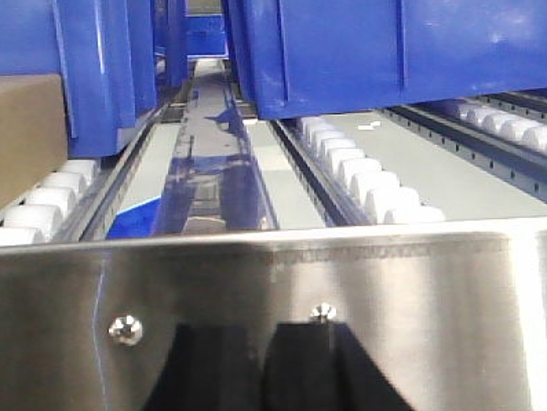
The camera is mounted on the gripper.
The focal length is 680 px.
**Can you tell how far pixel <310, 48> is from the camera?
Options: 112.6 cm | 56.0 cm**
56.0 cm

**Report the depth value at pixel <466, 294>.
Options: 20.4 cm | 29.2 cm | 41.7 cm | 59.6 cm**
20.4 cm

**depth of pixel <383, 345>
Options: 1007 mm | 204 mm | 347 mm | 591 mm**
204 mm

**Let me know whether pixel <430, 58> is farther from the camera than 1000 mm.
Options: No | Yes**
No

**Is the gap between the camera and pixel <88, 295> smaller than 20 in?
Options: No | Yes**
Yes

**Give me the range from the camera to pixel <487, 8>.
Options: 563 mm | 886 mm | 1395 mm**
563 mm

